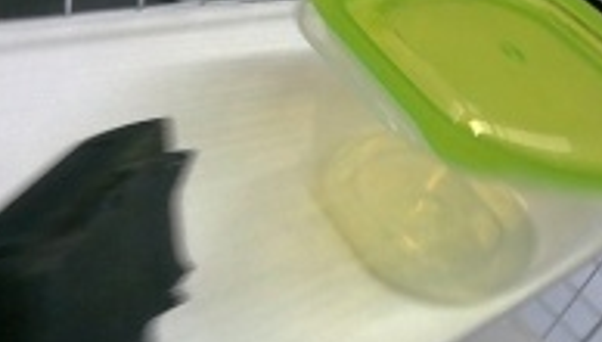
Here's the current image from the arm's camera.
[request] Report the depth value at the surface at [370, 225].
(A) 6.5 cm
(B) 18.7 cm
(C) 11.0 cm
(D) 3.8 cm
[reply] B
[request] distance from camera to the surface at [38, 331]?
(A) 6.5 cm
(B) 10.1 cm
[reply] A
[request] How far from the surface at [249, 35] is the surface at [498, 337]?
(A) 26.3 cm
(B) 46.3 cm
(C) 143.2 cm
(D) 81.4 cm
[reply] A
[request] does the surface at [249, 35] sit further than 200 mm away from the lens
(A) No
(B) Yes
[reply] B
